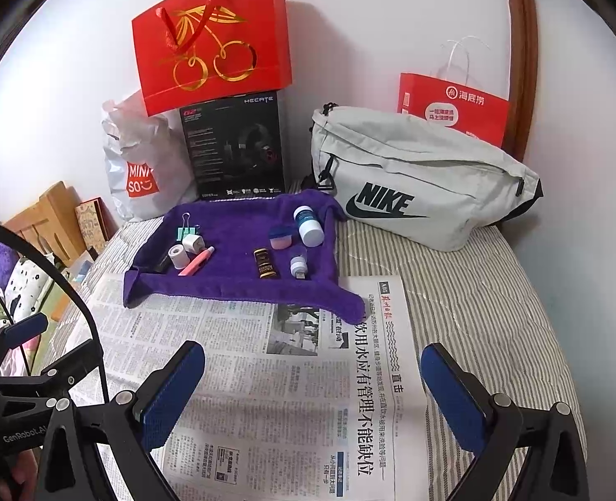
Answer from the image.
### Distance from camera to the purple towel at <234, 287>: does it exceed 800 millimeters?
No.

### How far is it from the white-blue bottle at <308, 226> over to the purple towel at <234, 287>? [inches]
6.0 inches.

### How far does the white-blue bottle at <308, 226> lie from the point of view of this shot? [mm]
400 millimeters.

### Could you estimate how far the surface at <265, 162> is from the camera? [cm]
50.5 centimeters.

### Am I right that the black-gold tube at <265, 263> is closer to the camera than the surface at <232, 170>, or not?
Yes.

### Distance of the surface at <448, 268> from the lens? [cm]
36.7 centimeters.

